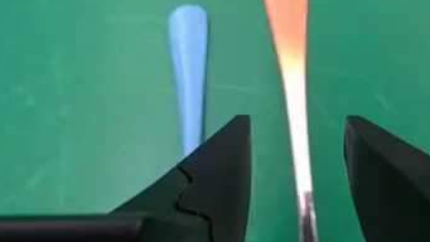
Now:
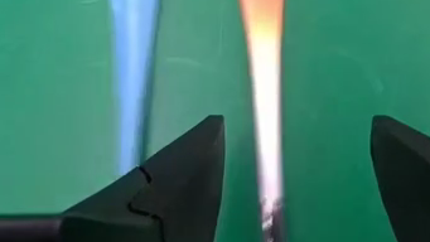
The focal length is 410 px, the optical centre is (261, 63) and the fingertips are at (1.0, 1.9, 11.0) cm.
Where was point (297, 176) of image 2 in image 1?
[324, 175]
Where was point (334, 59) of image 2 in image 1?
[349, 81]
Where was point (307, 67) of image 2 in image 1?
[328, 88]
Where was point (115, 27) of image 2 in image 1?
[174, 60]
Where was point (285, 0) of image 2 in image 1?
[307, 35]
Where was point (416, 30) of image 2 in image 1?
[413, 57]
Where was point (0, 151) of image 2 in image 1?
[90, 158]
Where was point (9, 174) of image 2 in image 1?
[98, 175]
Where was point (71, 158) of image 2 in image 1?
[145, 162]
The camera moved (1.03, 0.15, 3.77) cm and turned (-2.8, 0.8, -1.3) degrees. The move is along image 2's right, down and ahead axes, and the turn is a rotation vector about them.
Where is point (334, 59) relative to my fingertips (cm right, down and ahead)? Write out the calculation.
Same point in image 1: (349, 81)
Lens distortion: small
With the camera's turn undone = (349, 81) rotated by (2.8, -0.8, 1.3) degrees = (343, 63)
Disparity in x = 343 − 334 = 9 px, too small to triangulate
Estimated depth ≈ 13.7 cm
Right of the camera = (x − centre x) × depth ÷ focal length = (334 − 261) × 13.7 ÷ 410 = 2.4 cm
Down from the camera = (y − centre y) × depth ÷ focal length = (59 − 63) × 13.7 ÷ 410 = -0.1 cm
Offset = (right, down, depth) − fingertips = (2.4, -0.1, 13.7) − (1.0, 1.9, 11.0) = (1.4, -2.0, 2.7) cm
Between the fingers? no
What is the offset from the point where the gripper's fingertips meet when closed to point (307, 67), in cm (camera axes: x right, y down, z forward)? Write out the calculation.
Same point in image 1: (328, 88)
Lens distortion: small
With the camera's turn undone = (328, 88) rotated by (2.8, -0.8, 1.3) degrees = (322, 69)
Disparity in x = 322 − 307 = 15 px
Pixels from centre = 322 − 261 = 61 px
Depth = (focal length × move right − pixels from centre × move ahead) ÷ disparity = (410 × 1.03 − 61 × 3.77) ÷ 15 = (422.3 − 229.97) ÷ 15 = 192.33 ÷ 15 = 12.8 cm
Right of the camera = (x − centre x) × depth ÷ focal length = (307 − 261) × 12.8 ÷ 410 = 1.4 cm
Down from the camera = (y − centre y) × depth ÷ focal length = (67 − 63) × 12.8 ÷ 410 = 0.1 cm
Offset = (right, down, depth) − fingertips = (1.4, 0.1, 12.8) − (1.0, 1.9, 11.0) = (0.4, -1.8, 1.8) cm
Between the fingers? no
